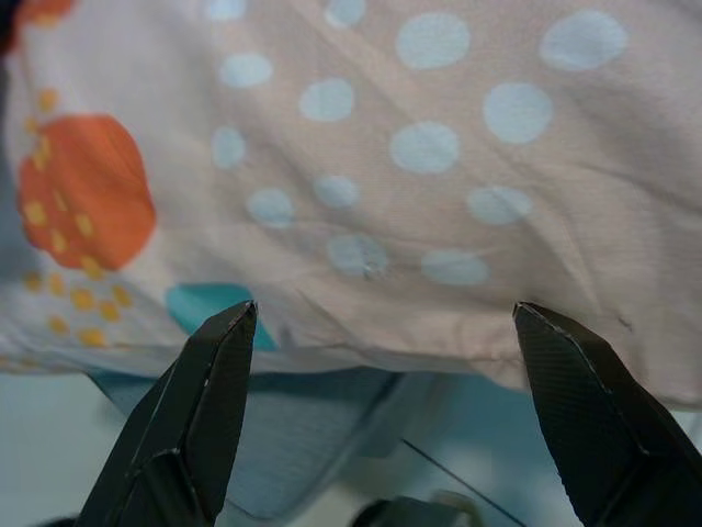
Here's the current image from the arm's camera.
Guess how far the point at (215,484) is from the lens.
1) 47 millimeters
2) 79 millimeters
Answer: 2) 79 millimeters
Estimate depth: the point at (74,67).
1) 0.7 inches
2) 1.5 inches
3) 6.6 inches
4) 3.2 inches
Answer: 3) 6.6 inches
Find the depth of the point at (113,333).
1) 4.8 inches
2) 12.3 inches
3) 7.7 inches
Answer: 3) 7.7 inches
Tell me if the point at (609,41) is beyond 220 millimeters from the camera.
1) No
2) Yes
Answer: 1) No
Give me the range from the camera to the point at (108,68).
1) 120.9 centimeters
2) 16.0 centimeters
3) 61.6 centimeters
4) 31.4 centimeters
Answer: 2) 16.0 centimeters
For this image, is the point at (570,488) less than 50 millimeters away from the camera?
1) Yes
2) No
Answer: 2) No
